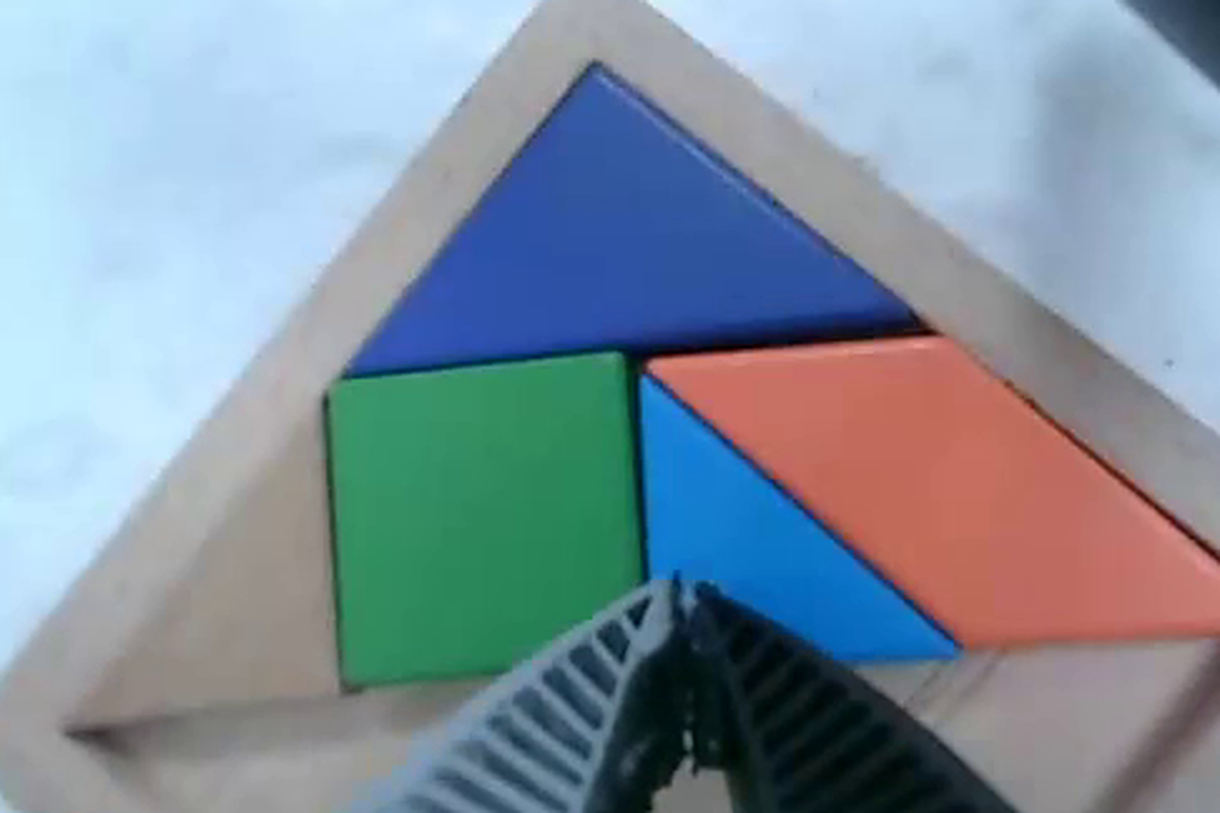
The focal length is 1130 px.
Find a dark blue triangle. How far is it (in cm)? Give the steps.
Position in the image: (616, 222)
Endpoints: (612, 75), (631, 353)
Size in pixels = √((631 - 612)² + (353 - 75)²) = 279 px
Real size ≈ 3.3 cm
Distance = focal length · real size / size in pixels = 1130 · 3.3 / 279 = 13.4 cm
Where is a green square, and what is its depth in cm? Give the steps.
Position in the image: (483, 523)
Endpoints: (335, 529), (638, 507)
Size in pixels = √((638 - 335)² + (529 - 507)²) = 304 px
Real size ≈ 3.5 cm
Distance = focal length · real size / size in pixels = 1130 · 3.5 / 304 = 13.0 cm
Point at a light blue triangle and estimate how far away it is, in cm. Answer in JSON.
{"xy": [754, 545], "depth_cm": 12.4}
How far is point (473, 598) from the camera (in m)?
0.127
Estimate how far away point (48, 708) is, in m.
0.133
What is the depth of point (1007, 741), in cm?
12.7
